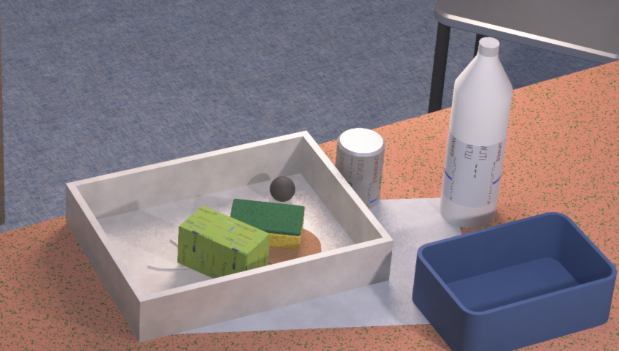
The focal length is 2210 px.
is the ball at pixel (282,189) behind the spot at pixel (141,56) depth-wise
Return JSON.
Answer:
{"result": false}
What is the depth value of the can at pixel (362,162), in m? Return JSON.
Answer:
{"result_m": 3.4}
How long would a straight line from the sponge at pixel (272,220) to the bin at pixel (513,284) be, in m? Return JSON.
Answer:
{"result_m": 0.4}
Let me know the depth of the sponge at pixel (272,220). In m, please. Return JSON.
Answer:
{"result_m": 3.3}
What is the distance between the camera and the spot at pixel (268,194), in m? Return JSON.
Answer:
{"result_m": 3.5}
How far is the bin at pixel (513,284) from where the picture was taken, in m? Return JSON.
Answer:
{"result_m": 3.3}
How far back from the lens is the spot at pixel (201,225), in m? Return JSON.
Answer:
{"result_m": 3.3}
